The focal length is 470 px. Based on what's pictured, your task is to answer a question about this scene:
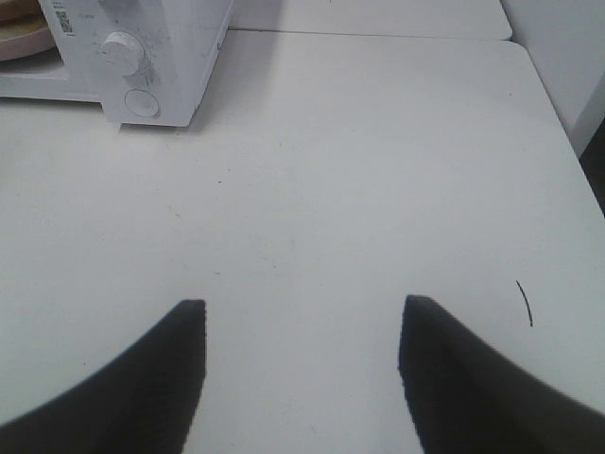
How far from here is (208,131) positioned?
0.545m

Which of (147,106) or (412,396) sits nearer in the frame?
(412,396)

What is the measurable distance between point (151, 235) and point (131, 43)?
18.0 cm

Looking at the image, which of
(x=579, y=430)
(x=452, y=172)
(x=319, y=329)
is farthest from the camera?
(x=452, y=172)

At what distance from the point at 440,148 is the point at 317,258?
0.207 meters

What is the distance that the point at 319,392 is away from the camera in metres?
0.349

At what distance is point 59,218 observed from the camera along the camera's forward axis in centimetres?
46.0

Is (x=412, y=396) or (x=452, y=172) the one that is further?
(x=452, y=172)

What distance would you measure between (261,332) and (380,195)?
7.43 inches

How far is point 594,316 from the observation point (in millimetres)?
394

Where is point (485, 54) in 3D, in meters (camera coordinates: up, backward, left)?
(0.215, -0.660, -0.254)

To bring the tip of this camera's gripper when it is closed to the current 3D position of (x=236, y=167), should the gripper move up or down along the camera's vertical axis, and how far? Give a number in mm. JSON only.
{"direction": "up", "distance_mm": 76}

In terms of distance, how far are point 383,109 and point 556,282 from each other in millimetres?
274

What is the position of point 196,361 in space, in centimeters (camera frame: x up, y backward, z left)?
(-3.5, -10.9, 2.4)

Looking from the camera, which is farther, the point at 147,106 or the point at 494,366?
the point at 147,106

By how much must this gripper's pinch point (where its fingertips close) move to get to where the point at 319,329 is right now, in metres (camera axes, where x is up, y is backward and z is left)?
(-0.065, -0.262, -0.014)

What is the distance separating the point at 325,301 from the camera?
15.73 inches

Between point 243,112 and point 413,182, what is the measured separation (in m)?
0.221

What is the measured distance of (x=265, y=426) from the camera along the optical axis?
333mm

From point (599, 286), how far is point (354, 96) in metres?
0.335

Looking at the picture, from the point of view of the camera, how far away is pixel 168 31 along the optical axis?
439 mm

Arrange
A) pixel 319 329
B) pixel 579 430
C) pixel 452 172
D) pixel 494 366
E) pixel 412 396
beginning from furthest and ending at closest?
pixel 452 172 > pixel 319 329 > pixel 412 396 > pixel 494 366 > pixel 579 430

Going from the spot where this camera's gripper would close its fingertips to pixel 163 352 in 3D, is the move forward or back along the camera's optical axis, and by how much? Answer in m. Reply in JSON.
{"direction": "back", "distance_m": 0.031}

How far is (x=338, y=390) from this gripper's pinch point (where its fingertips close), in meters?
0.252

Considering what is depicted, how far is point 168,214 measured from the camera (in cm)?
46.3

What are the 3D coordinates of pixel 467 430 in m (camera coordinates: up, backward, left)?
(-0.037, -0.080, -0.028)

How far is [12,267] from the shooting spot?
0.422m
